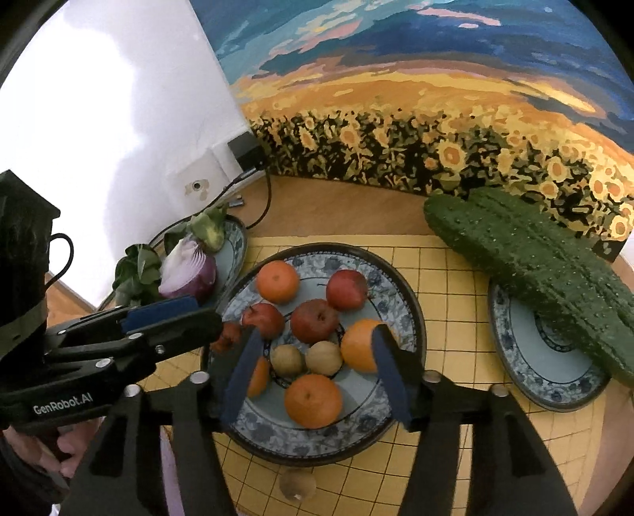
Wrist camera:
Work out whether pixel <210, 79> or pixel <400, 384> is the more distant one.
Pixel <210, 79>
Work out whether pixel <200, 168> or pixel <503, 174> is the more distant one.
Pixel <200, 168>
Work out whether pixel <234, 387> or pixel <507, 290> is the more distant one.
Pixel <507, 290>
How far away from the viewer does pixel <419, 97> sit in cm?
Approximately 15.7 cm
What's the 3D distance pixel <234, 387> to pixel <503, 174> in cm?
Approximately 24.6 cm
Estimate, in the real 3D scene, the distance from pixel <200, 168> to pixel <210, 79>. Measure in cm.
Approximately 14.3 cm
Pixel <507, 290> to pixel <419, 97>, how far in cm?
Approximately 16.7 cm
